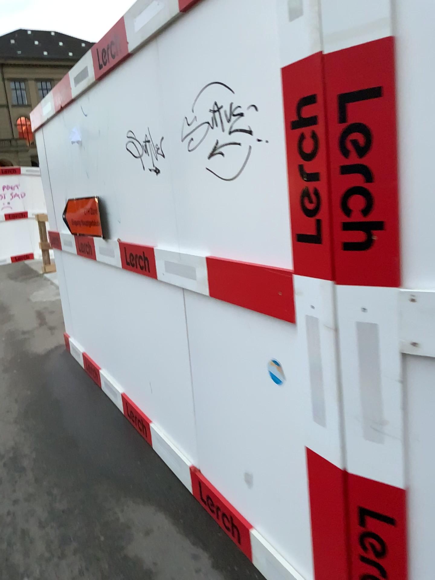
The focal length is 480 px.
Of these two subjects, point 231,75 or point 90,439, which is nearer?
point 231,75

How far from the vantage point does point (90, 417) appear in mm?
3082

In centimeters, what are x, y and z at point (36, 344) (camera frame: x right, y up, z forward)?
(-170, -57, 454)

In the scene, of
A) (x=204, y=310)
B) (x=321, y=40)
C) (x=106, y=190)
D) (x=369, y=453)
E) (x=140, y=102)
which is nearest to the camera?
(x=321, y=40)

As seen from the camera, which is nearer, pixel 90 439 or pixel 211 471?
pixel 211 471

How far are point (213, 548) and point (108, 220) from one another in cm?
175

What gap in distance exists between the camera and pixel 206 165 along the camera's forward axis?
1613mm

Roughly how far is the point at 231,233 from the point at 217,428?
83cm

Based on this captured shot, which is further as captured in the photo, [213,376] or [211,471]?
[211,471]

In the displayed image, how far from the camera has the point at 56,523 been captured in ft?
6.90

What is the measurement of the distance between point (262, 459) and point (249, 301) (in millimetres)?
567

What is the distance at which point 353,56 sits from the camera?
0.99 m

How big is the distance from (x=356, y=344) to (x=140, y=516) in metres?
1.46

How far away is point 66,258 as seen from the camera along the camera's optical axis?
157 inches

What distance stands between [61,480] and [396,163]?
2.21m

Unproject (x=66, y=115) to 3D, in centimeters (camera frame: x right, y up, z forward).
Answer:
(-102, 114, 326)

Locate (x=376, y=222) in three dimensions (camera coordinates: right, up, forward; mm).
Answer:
(349, 135, 1052)

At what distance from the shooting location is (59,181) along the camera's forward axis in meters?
3.83

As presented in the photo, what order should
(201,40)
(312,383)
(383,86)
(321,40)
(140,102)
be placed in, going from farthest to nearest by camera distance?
1. (140,102)
2. (201,40)
3. (312,383)
4. (321,40)
5. (383,86)

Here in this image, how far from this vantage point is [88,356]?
3799mm

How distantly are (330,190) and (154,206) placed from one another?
115 centimetres

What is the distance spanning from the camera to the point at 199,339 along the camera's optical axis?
192cm

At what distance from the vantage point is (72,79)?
2.87 metres
